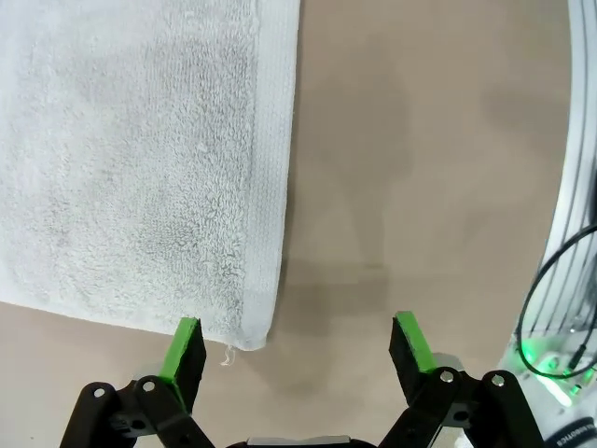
Q1. Is point 159,98 less than 20 centimeters away from where the picture was taken?
A1. Yes

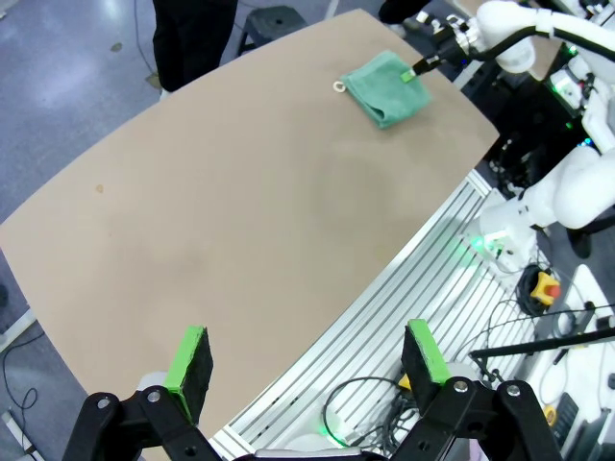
Q2. Is point 319,271 less than 150 centimeters away from where the picture was taken?
A2. Yes

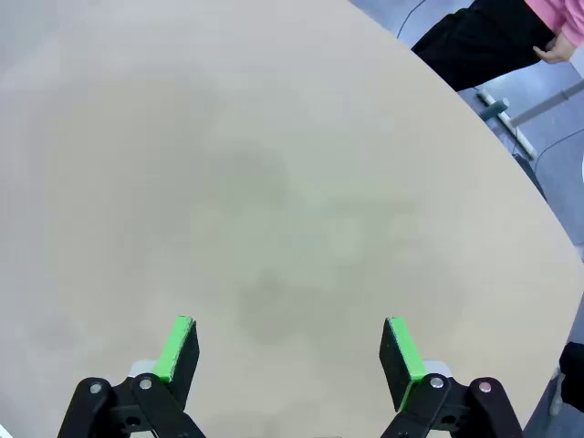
Q3. Is point 541,227 less than 20 centimeters away from where the picture was taken?
A3. No

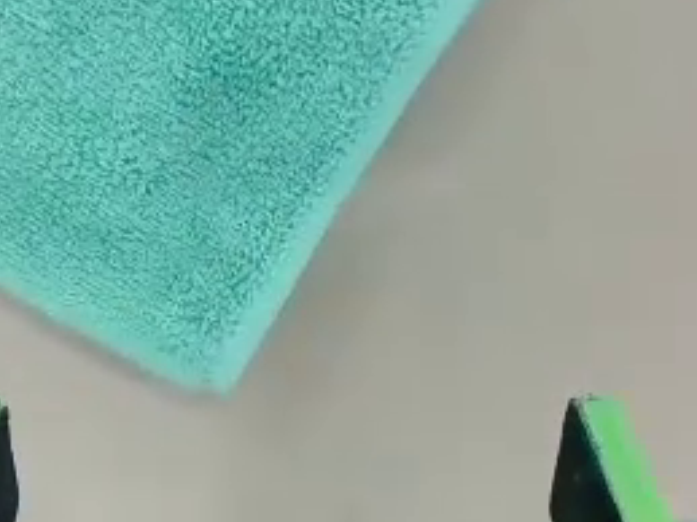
Q4. Is point 666,111 less than 20 centimeters away from where the picture was taken?
A4. No

